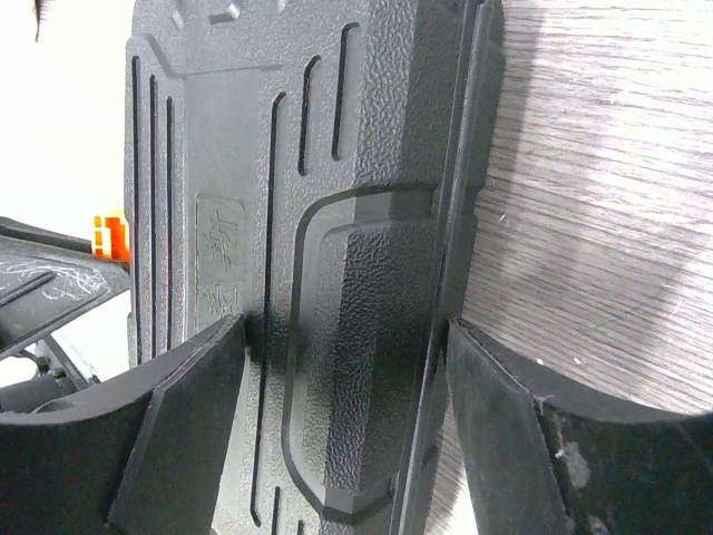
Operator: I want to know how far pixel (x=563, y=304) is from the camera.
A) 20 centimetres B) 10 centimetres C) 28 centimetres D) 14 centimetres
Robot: D
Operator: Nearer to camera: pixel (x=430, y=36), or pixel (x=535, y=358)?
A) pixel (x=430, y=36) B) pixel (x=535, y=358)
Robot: A
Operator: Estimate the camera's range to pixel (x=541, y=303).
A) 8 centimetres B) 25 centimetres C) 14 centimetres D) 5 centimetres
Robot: C
